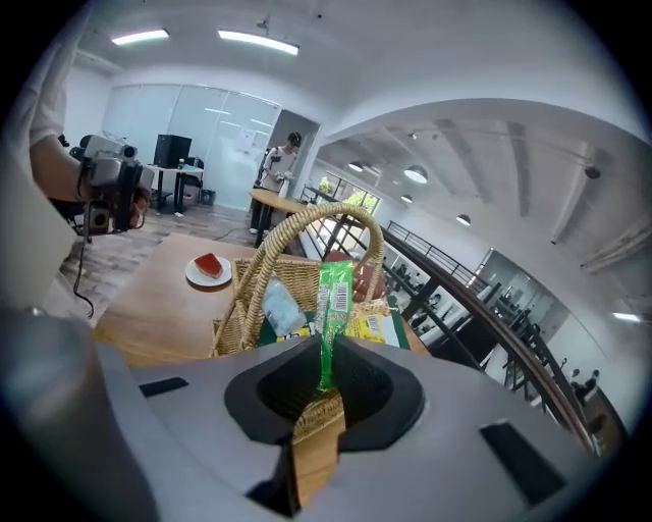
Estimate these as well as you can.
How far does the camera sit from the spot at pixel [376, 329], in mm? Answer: 150 mm
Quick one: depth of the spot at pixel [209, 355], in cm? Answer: 23.7 cm
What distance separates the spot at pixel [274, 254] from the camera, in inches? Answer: 3.8 in
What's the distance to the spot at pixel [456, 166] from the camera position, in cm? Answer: 322.3 cm
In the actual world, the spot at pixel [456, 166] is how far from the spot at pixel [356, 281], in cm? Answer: 526.5 cm
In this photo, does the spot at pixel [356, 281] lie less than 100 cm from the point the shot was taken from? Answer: Yes
